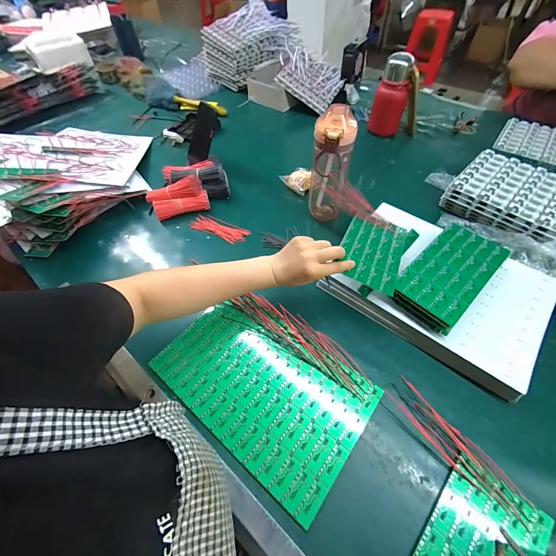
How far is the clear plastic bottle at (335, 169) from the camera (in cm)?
53.6
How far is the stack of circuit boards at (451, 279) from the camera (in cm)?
44.9
